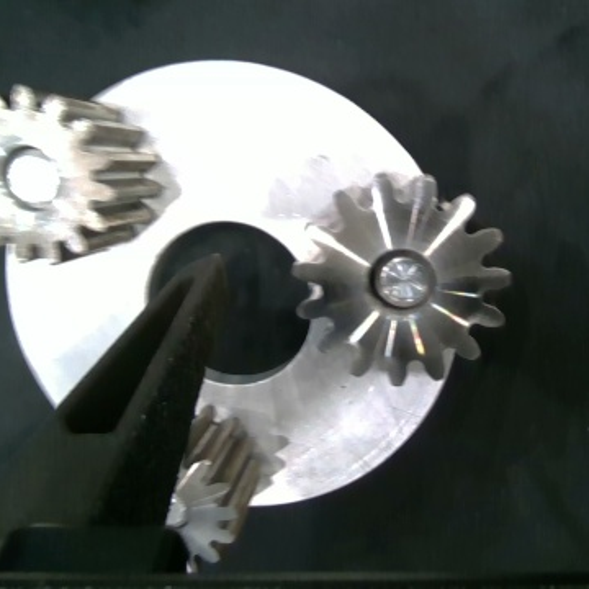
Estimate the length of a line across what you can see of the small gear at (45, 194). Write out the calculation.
True span ≈ 4.0 cm
Endpoints: (31, 260), (67, 98)
Span in the image = √((67 - 31)² + (260 - 98)²) = 166 px
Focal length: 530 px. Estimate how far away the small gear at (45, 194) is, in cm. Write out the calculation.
Depth = focal length × true span / span in the image = 530 × 4.0 / 166 = 12.8 cm
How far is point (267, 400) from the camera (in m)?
0.167
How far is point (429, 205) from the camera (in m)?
0.114
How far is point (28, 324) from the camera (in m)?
0.165
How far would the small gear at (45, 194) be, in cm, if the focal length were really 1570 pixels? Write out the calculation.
Depth = focal length × true span / span in the image = 1570 × 4.0 / 166 = 37.8 cm
